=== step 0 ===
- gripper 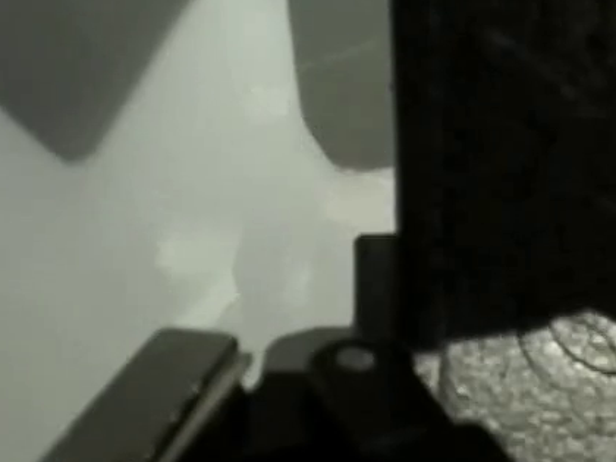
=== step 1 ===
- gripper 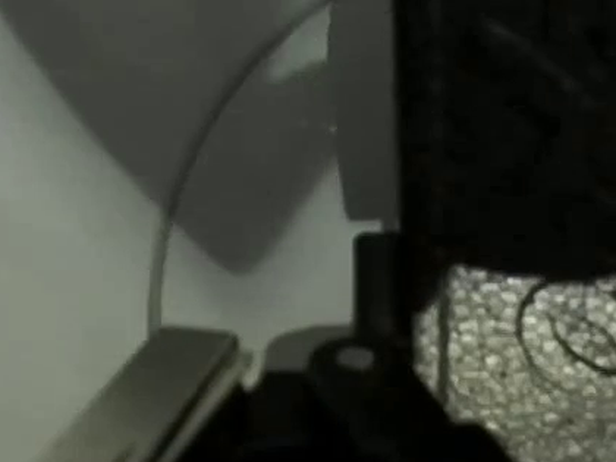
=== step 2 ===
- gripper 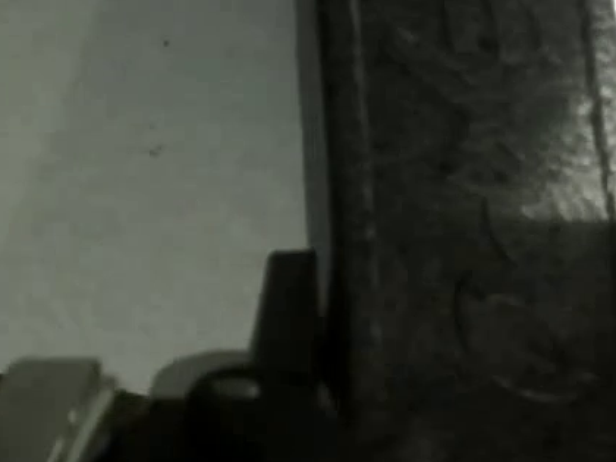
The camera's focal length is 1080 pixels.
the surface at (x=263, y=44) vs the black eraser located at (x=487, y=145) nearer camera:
the black eraser located at (x=487, y=145)
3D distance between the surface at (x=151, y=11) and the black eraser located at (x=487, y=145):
9.4 cm
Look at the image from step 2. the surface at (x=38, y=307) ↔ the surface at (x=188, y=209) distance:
4.2 cm
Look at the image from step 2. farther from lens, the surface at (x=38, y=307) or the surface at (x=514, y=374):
the surface at (x=38, y=307)
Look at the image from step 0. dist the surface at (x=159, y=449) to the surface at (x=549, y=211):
6.3 cm
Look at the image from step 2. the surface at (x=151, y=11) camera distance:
22.6 cm
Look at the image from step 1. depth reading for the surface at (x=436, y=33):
13.7 cm
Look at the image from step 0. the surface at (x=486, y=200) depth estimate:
14.1 cm
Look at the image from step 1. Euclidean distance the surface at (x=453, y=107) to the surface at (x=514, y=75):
0.9 cm
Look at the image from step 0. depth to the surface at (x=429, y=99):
13.7 cm
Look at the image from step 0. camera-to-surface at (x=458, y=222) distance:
14.3 cm
